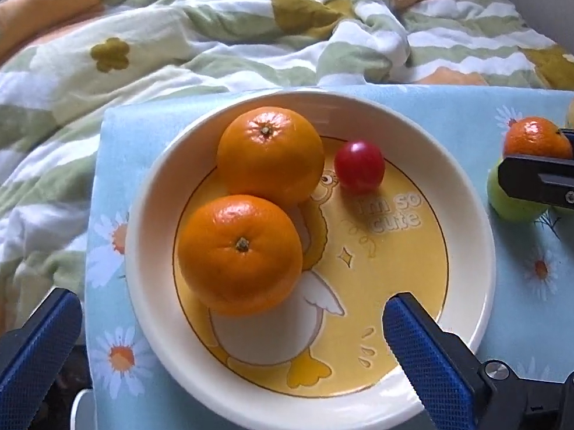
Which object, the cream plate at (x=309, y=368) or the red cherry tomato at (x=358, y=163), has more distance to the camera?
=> The red cherry tomato.
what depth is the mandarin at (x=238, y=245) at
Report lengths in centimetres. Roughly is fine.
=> 15 centimetres.
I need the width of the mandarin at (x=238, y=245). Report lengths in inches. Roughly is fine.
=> 2 inches.
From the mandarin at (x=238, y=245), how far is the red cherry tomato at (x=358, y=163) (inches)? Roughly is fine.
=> 4 inches.
